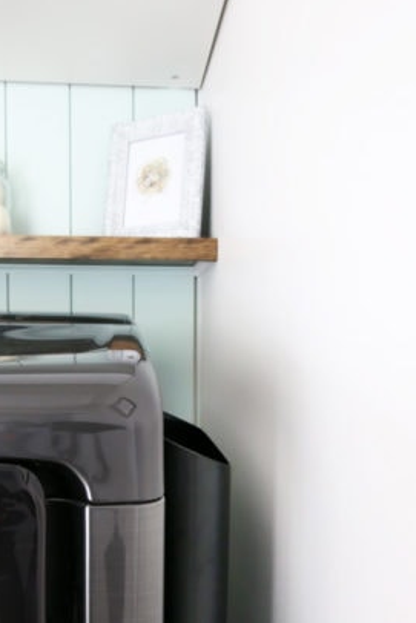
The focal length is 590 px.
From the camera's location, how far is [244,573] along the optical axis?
2.47 feet

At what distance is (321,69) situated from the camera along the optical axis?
1.62 ft

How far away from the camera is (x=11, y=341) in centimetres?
53

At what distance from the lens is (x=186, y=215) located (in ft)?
3.50

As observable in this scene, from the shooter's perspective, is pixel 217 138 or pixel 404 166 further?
pixel 217 138

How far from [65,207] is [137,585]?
91 centimetres

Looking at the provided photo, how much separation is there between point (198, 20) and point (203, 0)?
0.17 feet

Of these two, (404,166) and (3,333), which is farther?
(3,333)

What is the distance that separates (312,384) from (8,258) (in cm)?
63

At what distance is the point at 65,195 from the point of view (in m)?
1.21

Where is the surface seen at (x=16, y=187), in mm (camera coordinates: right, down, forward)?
(-380, -241, 1190)

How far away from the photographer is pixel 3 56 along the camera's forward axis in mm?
1089

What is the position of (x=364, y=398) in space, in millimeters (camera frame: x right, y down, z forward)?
(103, 58, 397)

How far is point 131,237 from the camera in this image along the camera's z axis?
39.7 inches

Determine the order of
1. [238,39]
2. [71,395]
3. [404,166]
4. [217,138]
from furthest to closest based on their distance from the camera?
[217,138]
[238,39]
[71,395]
[404,166]

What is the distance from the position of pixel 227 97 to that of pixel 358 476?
69 cm

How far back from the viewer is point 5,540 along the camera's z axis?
0.41 meters

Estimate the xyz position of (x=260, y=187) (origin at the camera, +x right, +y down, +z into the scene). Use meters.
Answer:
(0.06, -0.14, 0.71)

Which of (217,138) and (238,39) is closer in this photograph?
(238,39)

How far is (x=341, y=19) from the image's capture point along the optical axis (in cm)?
46

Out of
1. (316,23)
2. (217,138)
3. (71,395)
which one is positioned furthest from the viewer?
(217,138)

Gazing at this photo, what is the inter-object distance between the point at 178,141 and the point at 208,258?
26 centimetres

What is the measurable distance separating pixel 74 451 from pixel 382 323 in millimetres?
228
